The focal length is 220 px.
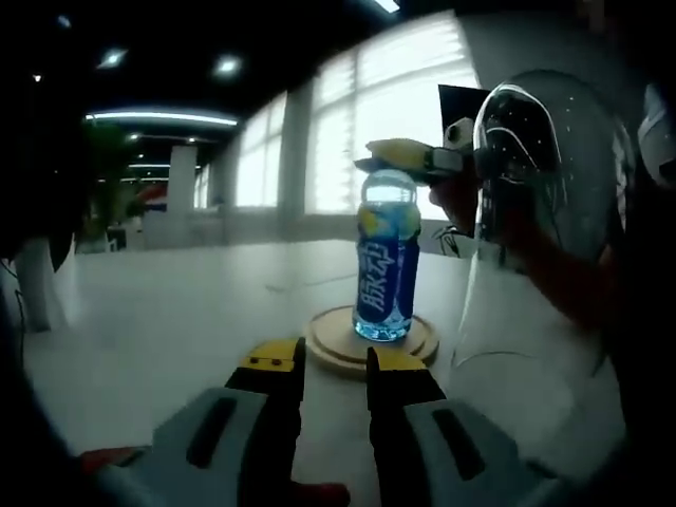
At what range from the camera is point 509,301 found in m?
0.36

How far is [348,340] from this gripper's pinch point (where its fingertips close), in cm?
12.3

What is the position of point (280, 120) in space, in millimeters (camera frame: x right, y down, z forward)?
(-923, -1798, 2833)

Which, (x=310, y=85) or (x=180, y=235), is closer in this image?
(x=180, y=235)

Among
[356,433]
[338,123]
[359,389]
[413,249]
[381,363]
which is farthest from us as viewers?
[338,123]

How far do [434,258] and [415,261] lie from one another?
697 mm

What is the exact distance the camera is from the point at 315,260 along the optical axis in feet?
2.45

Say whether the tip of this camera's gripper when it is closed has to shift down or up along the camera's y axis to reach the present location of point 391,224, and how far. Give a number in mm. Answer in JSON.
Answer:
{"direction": "up", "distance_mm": 69}

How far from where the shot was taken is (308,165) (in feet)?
7.81

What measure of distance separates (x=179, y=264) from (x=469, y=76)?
6.444 ft

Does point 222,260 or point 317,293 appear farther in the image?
point 222,260

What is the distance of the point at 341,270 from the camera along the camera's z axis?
618mm

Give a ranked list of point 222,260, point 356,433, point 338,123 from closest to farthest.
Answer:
1. point 356,433
2. point 222,260
3. point 338,123

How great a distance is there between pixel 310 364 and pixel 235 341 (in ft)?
0.33

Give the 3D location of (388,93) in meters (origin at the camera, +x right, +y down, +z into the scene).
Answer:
(0.390, -1.310, 1.604)

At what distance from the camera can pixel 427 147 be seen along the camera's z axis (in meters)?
0.20

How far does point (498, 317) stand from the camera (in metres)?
0.30

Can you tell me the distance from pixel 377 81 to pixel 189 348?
7.391 feet

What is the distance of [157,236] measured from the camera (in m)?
0.72

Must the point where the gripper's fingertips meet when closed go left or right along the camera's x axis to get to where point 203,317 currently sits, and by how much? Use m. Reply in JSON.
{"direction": "left", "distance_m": 0.206}

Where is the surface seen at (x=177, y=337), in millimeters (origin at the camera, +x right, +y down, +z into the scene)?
(-208, 118, 205)

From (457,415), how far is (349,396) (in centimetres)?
13.8

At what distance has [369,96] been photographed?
175.0 centimetres

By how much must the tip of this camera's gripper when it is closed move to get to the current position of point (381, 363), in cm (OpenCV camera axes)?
(2.1, 0.6, -3.1)

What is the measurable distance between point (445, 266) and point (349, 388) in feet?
2.06

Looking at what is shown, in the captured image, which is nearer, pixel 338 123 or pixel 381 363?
pixel 381 363

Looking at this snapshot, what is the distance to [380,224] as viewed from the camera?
21.3 centimetres
